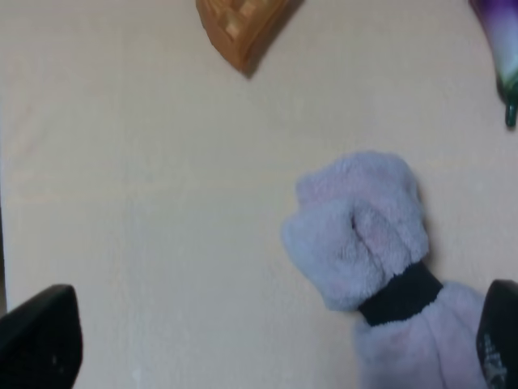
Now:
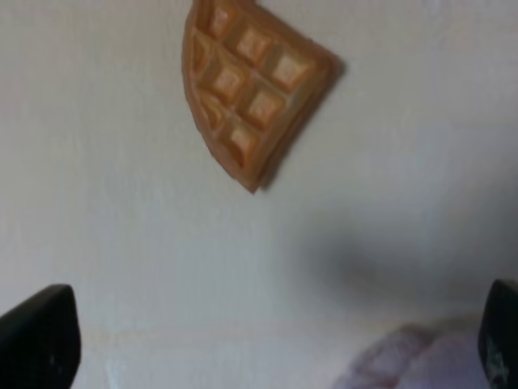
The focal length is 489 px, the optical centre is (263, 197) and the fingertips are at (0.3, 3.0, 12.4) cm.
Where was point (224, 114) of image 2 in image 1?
[222, 8]
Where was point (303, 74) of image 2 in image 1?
out of view
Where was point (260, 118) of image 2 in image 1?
[246, 12]
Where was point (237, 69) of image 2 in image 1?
out of view
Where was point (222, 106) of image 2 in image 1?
[221, 3]
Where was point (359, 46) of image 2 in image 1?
out of view
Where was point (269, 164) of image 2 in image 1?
[252, 50]
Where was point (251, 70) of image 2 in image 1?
out of view
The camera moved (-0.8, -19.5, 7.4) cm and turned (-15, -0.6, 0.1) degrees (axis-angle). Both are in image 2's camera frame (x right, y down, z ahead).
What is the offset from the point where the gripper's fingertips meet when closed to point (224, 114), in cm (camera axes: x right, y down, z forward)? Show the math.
Same point in image 1: (222, 8)
Lens distortion: small
Without the rotation = (222, 8) rotated by (15, 0.6, -0.1) degrees = (221, -160)
Disparity in y = -160 − 114 = -274 px
Pixels from centre = -160 − 197 = -357 px
Depth = (focal length × move down − pixels from centre × move ahead) ÷ disparity = (489 × (-19.5) − (-357) × 7.4) ÷ (-274) = (-9535.5 − (-2641.8)) ÷ (-274) = -6893.7 ÷ (-274) = 25.2 cm
Right of the camera = (x − centre x) × depth ÷ focal length = (224 − 263) × 25.2 ÷ 489 = -2.0 cm
Down from the camera = (y − centre y) × depth ÷ focal length = (114 − 197) × 25.2 ÷ 489 = -4.3 cm
Offset = (right, down, depth) − fingertips = (-2.0, -4.3, 25.2) − (0.3, 3.0, 12.4) = (-2.3, -7.3, 12.8) cm
Between the fingers? no
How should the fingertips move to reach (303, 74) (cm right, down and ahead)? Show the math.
Same point in image 1: out of view, so can't triangulate
Estimated depth ≈ 25.4 cm
Right of the camera = (x − centre x) × depth ÷ focal length = (303 − 263) × 25.4 ÷ 489 = 2.1 cm
Down from the camera = (y − centre y) × depth ÷ focal length = (74 − 197) × 25.4 ÷ 489 = -6.4 cm
Offset = (right, down, depth) − fingertips = (2.1, -6.4, 25.4) − (0.3, 3.0, 12.4) = (1.8, -9.4, 13.0) cm
Between the fingers? no
